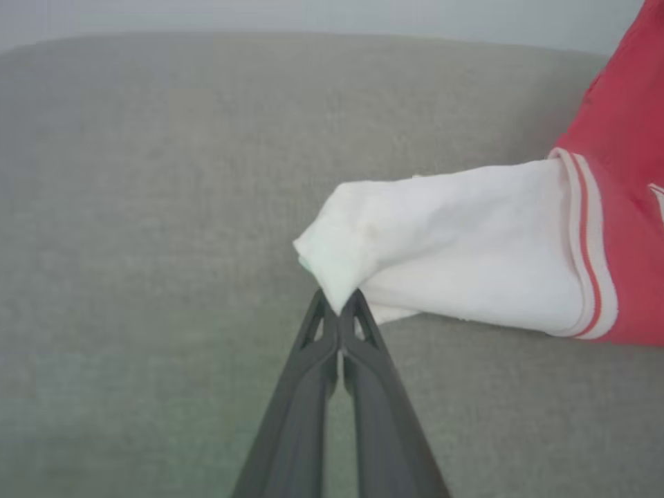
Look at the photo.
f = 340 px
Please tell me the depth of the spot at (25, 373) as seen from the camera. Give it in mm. It's roughly 142 millimeters from the lens.
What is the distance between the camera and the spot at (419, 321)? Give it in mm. Roughly 149 millimeters from the viewpoint.
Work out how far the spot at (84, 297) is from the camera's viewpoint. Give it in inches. Its depth is about 6.2 inches.
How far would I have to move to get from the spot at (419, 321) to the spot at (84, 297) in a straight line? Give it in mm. Around 154 millimeters.
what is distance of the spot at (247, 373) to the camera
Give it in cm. It's 14.0 centimeters away.
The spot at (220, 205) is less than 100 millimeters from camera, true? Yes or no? no
